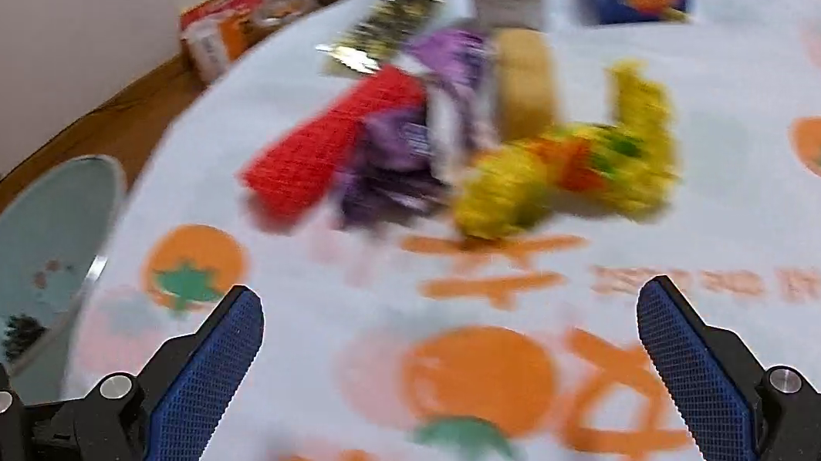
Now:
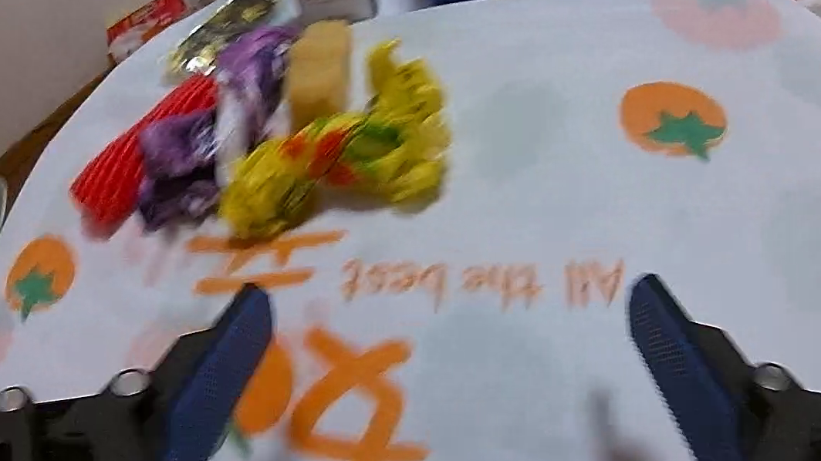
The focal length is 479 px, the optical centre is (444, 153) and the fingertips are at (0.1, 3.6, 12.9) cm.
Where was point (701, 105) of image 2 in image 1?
out of view
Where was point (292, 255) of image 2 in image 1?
[533, 258]
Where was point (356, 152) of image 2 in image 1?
[600, 161]
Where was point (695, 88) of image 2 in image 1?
out of view
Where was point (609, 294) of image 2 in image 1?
[815, 298]
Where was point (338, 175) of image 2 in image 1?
[576, 182]
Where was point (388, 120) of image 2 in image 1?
[631, 134]
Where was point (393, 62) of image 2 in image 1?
[634, 79]
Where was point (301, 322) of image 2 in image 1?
[555, 324]
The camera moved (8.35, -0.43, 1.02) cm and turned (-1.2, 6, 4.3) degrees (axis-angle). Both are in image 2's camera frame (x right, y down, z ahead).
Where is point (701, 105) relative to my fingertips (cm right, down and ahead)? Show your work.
Match in image 1: out of view, so can't triangulate
Depth by eye ≈ 21.4 cm
Right of the camera ≈ 12.9 cm
Down from the camera ≈ -2.4 cm
Offset = (right, down, depth) − fingertips = (12.9, -2.4, 21.4) − (0.1, 3.6, 12.9) = (12.8, -6.0, 8.5) cm
If I closed now, would that point be between the fingertips? no
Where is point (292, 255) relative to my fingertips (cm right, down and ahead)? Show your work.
Match in image 1: (533, 258)
Lens distortion: small
Corrected for the turn = (533, 258) rotated by (1.2, -6, -4.3) degrees = (489, 241)
Shift in x = 489 − 292 = 197 px
Pixels from centre = 489 − 444 = 45 px
Depth = (focal length × move right − pixels from centre × move ahead) / shift = (479 × 8.35 − 45 × 1.02) / 197 = (3999.65 − 45.9) / 197 = 3953.75 / 197 = 20.1 cm
Right of the camera ≈ -6.7 cm
Down from the camera ≈ 4.5 cm
Offset = (right, down, depth) − fingertips = (-6.7, 4.5, 20.1) − (0.1, 3.6, 12.9) = (-6.8, 0.9, 7.2) cm
If I closed now, would that point be between the fingertips? no
